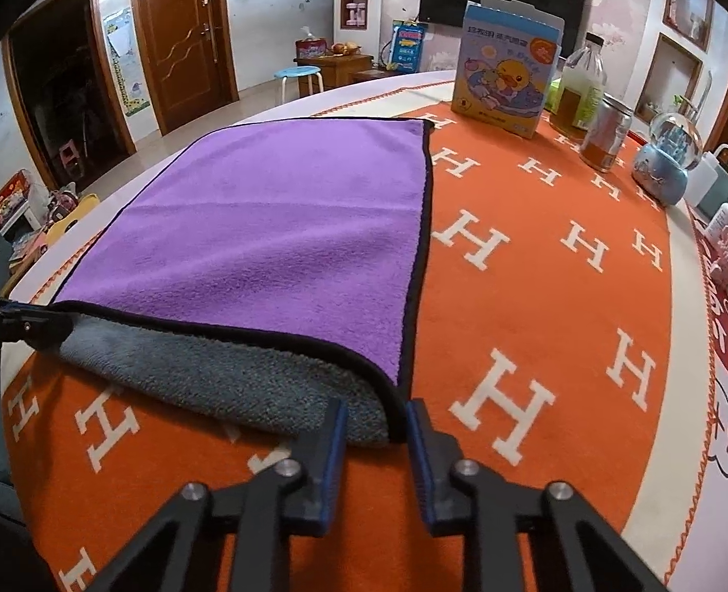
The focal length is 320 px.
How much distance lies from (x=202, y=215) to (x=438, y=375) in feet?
0.68

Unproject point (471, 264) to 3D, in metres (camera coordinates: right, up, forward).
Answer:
(0.069, 0.022, 0.196)

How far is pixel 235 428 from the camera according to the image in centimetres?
13.0

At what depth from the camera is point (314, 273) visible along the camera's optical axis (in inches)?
7.10

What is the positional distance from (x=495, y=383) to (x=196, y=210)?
0.808 ft

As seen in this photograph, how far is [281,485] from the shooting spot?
0.217 feet

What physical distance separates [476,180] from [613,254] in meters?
0.14

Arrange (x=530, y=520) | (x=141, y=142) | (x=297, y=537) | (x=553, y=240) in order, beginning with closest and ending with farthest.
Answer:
(x=530, y=520), (x=297, y=537), (x=553, y=240), (x=141, y=142)

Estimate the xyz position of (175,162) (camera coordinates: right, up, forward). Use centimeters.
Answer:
(-21.7, 15.9, 29.3)

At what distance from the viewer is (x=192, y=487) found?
62 mm

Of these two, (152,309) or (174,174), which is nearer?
(152,309)

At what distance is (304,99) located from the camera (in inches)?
16.14

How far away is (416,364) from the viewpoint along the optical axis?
15.2 centimetres

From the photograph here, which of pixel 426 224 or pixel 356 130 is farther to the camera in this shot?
pixel 356 130

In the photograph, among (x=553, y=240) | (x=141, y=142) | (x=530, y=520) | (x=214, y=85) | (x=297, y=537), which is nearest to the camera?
(x=530, y=520)

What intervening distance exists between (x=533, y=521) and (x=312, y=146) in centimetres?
32.0

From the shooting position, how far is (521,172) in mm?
282

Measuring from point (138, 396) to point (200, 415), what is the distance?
4.6cm

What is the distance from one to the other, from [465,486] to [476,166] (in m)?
0.29

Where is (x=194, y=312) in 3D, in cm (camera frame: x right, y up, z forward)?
(-9.7, -0.7, 16.1)

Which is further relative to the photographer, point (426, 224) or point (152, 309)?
point (426, 224)

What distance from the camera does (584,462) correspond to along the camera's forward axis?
116 millimetres

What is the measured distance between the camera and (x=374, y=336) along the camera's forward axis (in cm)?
15.7
